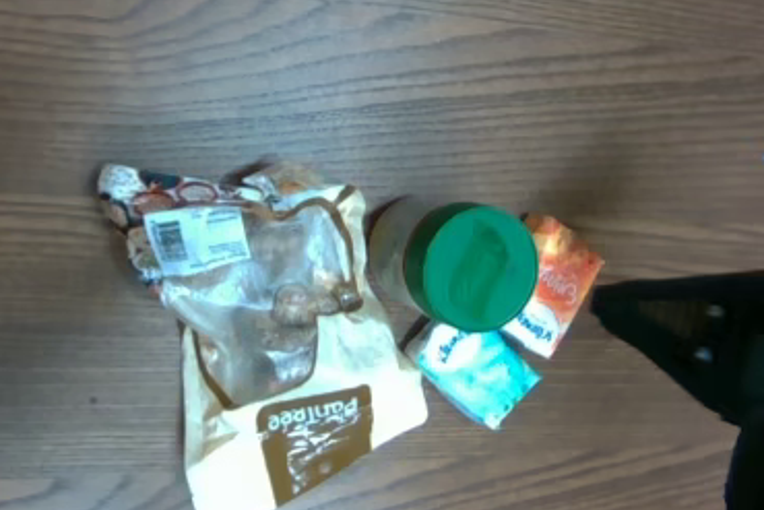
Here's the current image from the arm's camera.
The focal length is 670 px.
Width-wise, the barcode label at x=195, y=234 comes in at 48 mm.
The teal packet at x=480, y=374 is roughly 49 mm across.
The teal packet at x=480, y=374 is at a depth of 408 mm.
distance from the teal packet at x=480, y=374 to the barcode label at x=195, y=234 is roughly 195 mm
